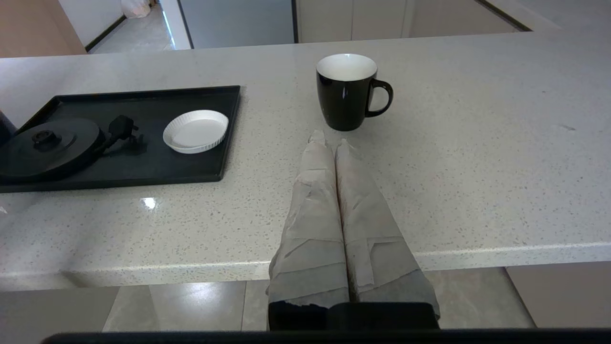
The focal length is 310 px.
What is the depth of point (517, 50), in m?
0.676
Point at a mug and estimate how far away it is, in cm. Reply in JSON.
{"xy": [348, 91], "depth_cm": 42.6}
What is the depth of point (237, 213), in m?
0.379
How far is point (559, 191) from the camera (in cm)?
39.4
